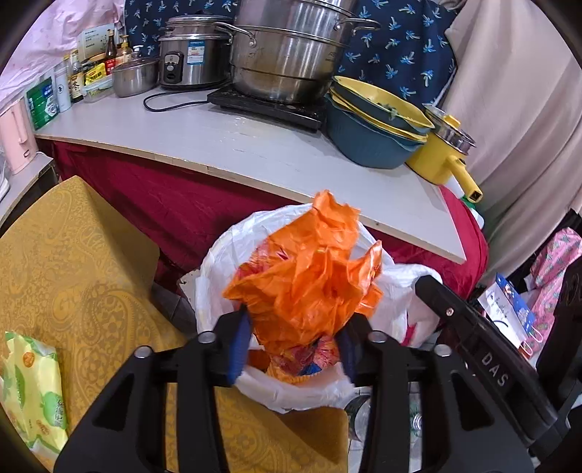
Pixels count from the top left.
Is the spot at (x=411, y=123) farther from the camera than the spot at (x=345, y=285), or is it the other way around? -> the spot at (x=411, y=123)
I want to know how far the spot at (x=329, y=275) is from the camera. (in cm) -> 7.5 centimeters
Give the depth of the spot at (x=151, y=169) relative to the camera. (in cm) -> 46.3 centimeters
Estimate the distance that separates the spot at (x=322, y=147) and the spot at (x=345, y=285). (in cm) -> 41.6 centimeters
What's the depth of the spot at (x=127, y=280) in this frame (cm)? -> 21.6 centimeters
